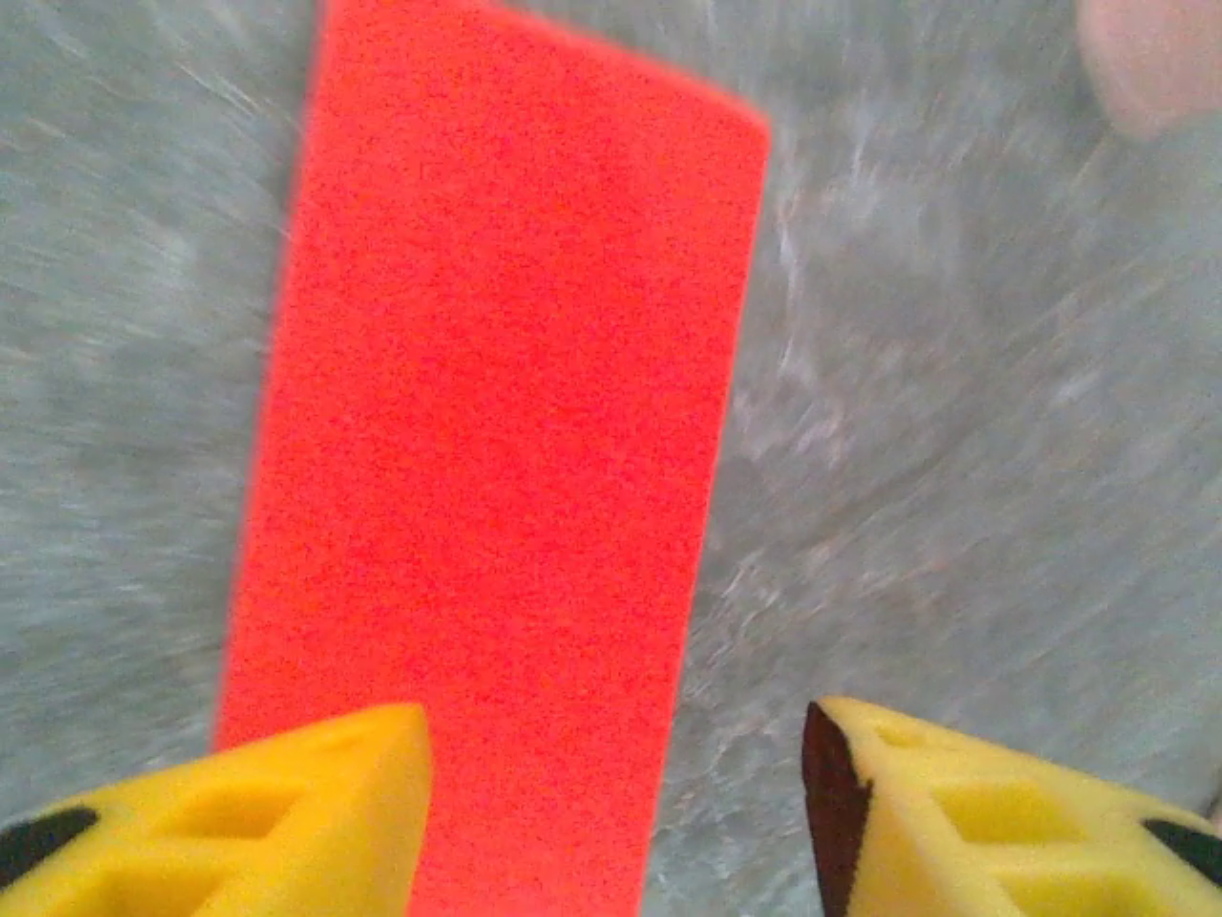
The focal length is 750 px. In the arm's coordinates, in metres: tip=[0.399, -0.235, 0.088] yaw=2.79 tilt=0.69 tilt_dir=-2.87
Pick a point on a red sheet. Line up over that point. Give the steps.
Red sheet: pixel (524, 220)
Going straight down, the gripper lands at: (423, 614)
Offset right in the picture ≈ 0.023 m
Offset up in the picture ≈ 0.081 m
Picture right, in the arm's axes = (cos(yaw), sin(yaw)) = (cos(2.79), sin(2.79)) = (-0.939, 0.344)
Picture up, in the arm's axes = (-sin(yaw), cos(yaw)) = (-0.344, -0.939)
Move = offset right · picture right + offset up · picture up = 0.023 · (-0.939, 0.344) + 0.081 · (-0.344, -0.939) = (-0.049, -0.068) m
Goal = tip + move = (0.399, -0.235) + (-0.049, -0.068) = (0.350, -0.303) m
Distance to move = √((-0.049)² + (-0.068)²) = 0.084 m
Lined up already (within 0.02 m)? 0.084 ≥ 0.02, so no
